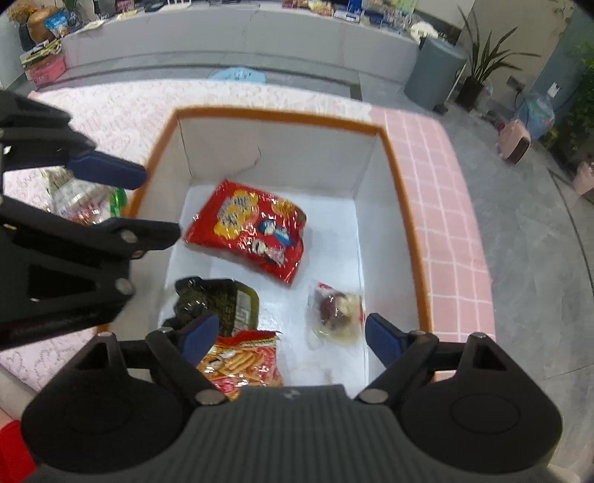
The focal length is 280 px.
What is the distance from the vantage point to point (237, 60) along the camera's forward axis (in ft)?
4.230

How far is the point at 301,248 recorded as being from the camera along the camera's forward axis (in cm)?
28.1

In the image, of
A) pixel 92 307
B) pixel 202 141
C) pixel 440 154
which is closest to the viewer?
pixel 92 307

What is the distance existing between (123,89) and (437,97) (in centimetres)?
145.2

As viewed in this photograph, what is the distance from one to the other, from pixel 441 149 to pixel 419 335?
0.473 meters

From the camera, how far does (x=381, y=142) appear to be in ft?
0.832

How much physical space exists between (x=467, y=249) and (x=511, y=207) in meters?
1.052

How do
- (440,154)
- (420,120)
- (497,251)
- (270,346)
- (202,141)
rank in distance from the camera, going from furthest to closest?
1. (497,251)
2. (420,120)
3. (440,154)
4. (202,141)
5. (270,346)

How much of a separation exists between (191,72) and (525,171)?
201.5cm

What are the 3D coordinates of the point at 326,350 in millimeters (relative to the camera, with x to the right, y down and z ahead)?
(32, 96, 259)

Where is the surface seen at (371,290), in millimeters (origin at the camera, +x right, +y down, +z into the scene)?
(78, 38, 270)

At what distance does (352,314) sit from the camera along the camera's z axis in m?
0.252

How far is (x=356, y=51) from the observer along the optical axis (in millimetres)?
1243

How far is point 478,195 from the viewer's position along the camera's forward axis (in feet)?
3.288

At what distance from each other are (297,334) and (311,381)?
0.048 meters

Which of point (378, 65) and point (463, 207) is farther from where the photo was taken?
point (378, 65)

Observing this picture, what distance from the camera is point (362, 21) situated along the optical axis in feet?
3.648

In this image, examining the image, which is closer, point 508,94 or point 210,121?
point 210,121

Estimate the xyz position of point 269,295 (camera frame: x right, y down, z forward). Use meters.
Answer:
(-0.024, 0.044, 0.279)

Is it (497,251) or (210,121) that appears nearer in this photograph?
(210,121)

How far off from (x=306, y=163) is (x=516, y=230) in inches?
46.21

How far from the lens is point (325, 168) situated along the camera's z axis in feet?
1.009

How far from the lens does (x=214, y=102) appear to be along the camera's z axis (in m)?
0.420
